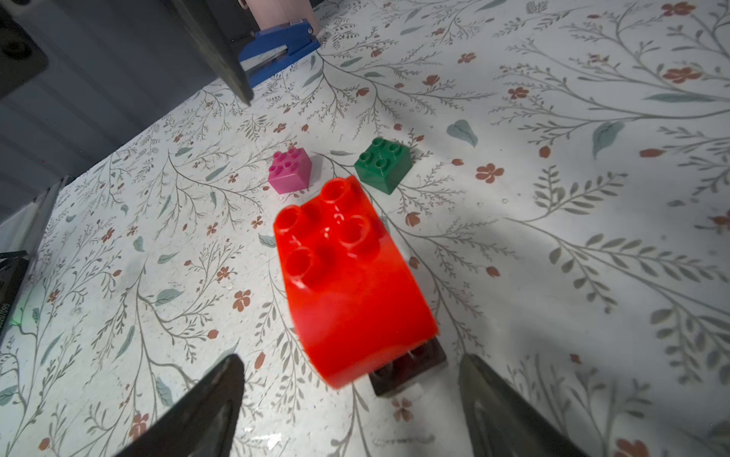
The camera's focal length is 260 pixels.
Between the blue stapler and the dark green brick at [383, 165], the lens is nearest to the dark green brick.
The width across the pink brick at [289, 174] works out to 4.1 cm.
